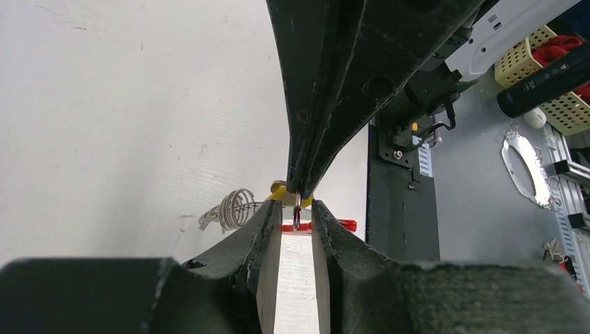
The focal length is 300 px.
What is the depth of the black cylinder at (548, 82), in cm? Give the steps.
Actual span ≈ 6.7 cm
Edges: (541, 69), (557, 97)
Apparent span = √((557 - 541)² + (97 - 69)²) = 32 px
Depth = focal length × actual span / apparent span = 300 × 6.7 / 32 = 62.8 cm
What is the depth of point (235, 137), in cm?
39.2
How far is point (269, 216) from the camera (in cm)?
11.5
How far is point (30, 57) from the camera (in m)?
0.329
